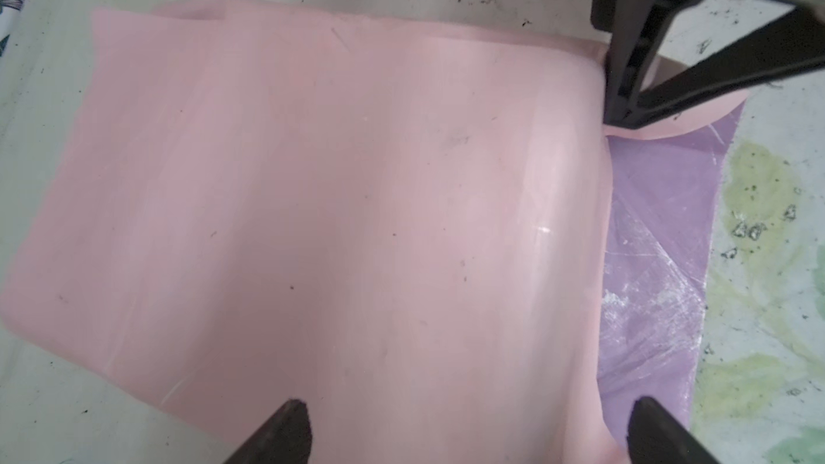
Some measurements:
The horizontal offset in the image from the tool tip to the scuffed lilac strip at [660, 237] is 8.5 cm to the right.
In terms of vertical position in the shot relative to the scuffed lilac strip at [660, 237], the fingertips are further down.
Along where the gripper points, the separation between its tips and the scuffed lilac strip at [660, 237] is 8.7 cm.
